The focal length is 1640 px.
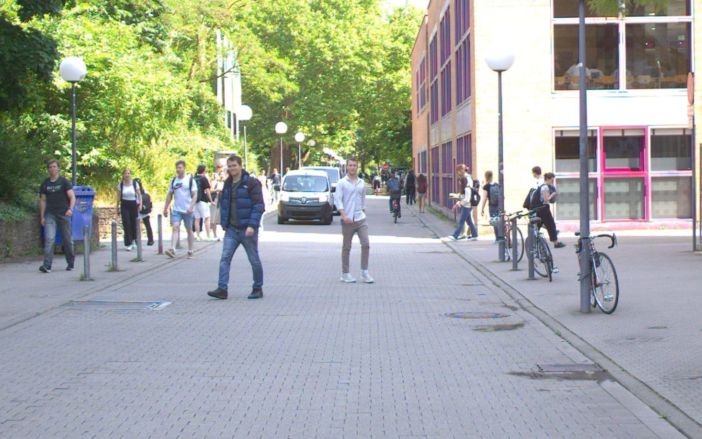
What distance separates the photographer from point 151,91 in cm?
4190

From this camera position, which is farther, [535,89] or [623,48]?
[623,48]

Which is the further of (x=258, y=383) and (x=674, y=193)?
(x=674, y=193)

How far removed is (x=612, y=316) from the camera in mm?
17631

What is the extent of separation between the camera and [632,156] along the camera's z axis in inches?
1690

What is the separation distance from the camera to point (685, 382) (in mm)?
12001

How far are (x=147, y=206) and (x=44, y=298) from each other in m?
14.9

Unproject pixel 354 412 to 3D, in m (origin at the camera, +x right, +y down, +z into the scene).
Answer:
(0.02, 1.26, 10.79)

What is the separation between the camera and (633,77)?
42715mm

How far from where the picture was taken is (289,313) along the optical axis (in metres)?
18.9

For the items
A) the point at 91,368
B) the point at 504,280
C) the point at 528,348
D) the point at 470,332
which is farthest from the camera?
the point at 504,280

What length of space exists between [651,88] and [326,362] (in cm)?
3034

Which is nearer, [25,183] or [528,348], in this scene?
[528,348]

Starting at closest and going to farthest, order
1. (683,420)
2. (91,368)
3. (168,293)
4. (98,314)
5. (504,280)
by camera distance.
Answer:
(683,420) → (91,368) → (98,314) → (168,293) → (504,280)

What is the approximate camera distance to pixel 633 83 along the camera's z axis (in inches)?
1682

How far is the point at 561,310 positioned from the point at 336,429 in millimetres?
9033

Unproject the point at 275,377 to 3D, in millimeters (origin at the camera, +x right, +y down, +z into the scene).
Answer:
(-581, 1212, 12674)

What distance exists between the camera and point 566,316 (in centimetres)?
1807

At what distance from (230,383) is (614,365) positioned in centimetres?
324

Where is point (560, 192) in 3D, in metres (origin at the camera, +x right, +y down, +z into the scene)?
(4.45, -0.56, 34.77)

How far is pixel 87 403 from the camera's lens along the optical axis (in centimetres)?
1129

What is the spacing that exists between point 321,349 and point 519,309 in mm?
5021

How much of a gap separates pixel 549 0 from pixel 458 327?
26.6 metres
